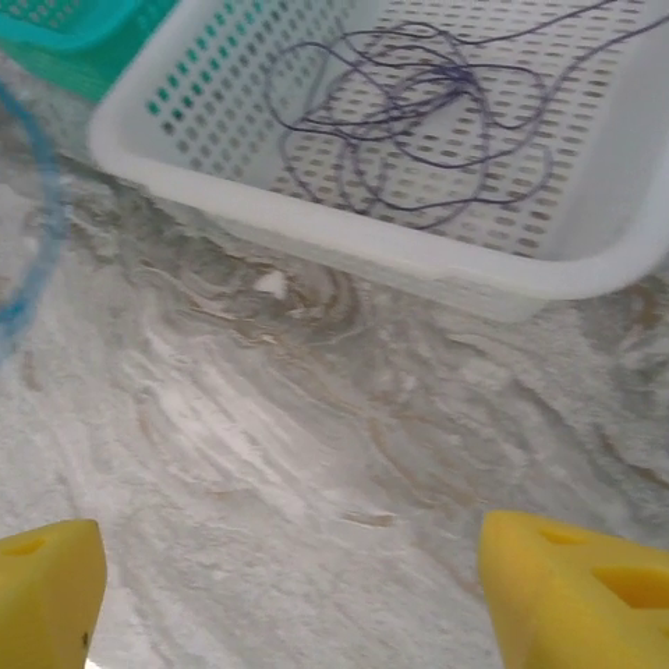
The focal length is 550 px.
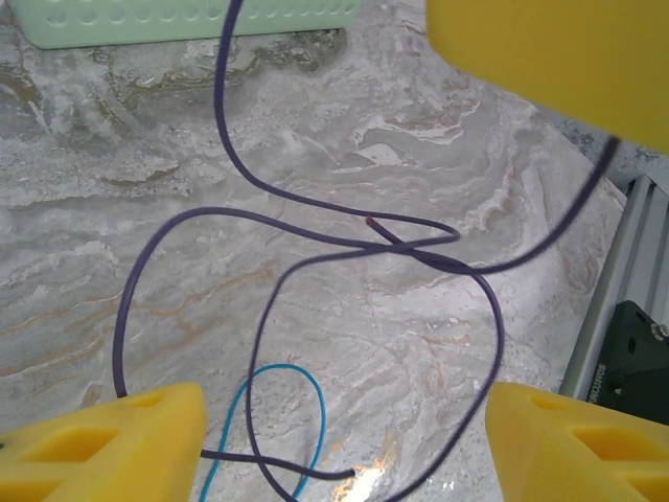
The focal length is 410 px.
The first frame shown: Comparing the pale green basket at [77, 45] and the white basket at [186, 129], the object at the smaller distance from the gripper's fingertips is the white basket.
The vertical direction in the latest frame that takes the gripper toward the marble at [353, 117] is up.
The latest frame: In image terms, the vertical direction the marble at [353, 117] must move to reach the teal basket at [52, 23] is up.
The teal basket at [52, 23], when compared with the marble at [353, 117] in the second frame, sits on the left.
